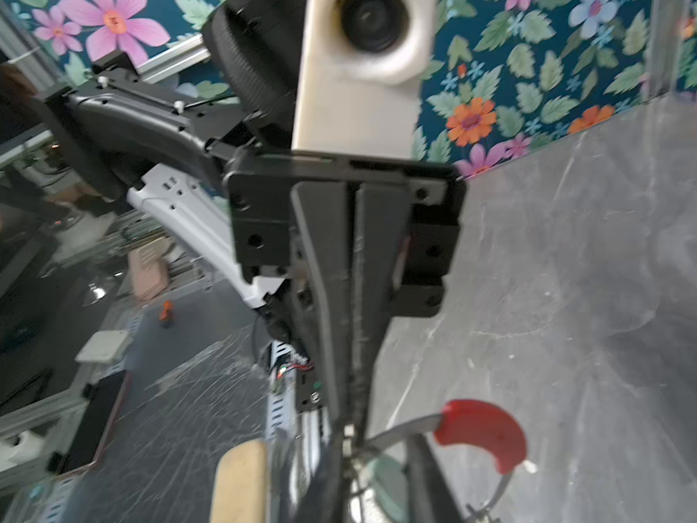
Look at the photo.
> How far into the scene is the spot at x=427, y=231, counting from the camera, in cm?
~16.7 cm
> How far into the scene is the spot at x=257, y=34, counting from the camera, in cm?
~19.5 cm
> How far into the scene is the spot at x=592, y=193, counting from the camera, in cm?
~57.6 cm
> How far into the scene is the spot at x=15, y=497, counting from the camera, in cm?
~65.6 cm
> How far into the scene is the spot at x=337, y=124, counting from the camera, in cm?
~14.4 cm
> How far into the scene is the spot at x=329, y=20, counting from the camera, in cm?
~11.3 cm
